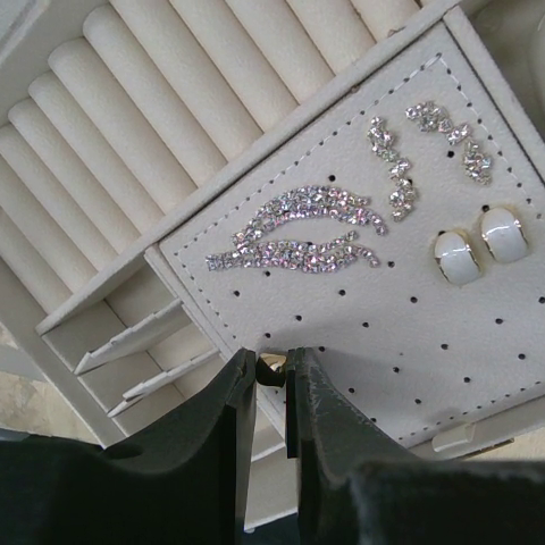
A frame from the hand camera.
Does the white padded cushion near (543, 292) measure wider than 4 cm across?

Yes

The white padded cushion near (543, 292) is how far from the camera?

12.3 cm.

